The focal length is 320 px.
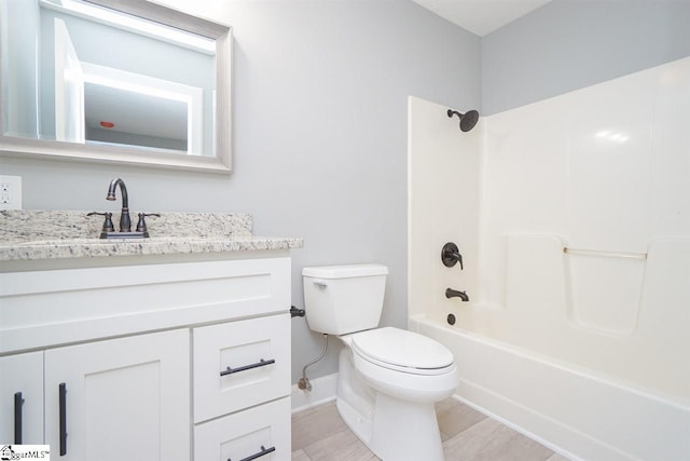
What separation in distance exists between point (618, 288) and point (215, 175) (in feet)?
6.68

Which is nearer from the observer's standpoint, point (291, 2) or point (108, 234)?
point (108, 234)

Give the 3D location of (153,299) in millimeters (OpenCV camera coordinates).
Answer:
(-476, 172, 797)

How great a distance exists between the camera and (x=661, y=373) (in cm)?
146

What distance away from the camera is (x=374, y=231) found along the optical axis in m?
1.81

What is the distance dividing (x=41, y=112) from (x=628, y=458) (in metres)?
2.37

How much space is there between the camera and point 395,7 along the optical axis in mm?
1875

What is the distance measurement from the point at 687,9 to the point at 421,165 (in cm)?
138

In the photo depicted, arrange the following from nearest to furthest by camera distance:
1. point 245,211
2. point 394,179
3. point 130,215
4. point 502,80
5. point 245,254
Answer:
point 245,254, point 130,215, point 245,211, point 394,179, point 502,80

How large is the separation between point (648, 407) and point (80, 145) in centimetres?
216

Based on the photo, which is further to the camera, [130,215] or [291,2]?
[291,2]

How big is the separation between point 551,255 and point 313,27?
1810mm

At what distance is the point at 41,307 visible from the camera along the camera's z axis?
0.69 metres

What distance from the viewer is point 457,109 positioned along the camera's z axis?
2.20 meters

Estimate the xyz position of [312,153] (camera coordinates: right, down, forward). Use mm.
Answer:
(-164, -382, 1598)

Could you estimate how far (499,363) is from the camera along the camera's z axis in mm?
1534

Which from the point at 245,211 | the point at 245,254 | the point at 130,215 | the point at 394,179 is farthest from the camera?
the point at 394,179

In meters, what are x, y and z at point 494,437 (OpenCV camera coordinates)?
(0.66, 0.91, 1.41)

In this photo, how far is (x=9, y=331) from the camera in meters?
0.65

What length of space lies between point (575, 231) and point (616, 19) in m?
1.14

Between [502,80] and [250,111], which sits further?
[502,80]

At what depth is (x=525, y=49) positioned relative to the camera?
2.08 metres

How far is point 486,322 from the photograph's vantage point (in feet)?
7.03
